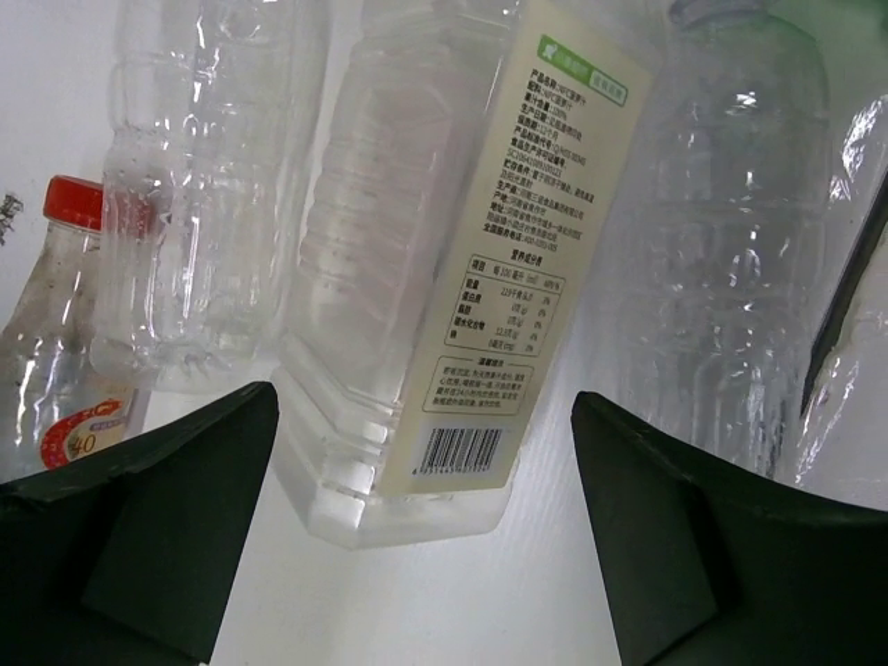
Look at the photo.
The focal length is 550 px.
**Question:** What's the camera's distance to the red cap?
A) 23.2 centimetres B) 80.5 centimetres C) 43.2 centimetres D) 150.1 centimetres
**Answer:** A) 23.2 centimetres

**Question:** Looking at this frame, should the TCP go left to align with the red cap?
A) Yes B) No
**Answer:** A) Yes

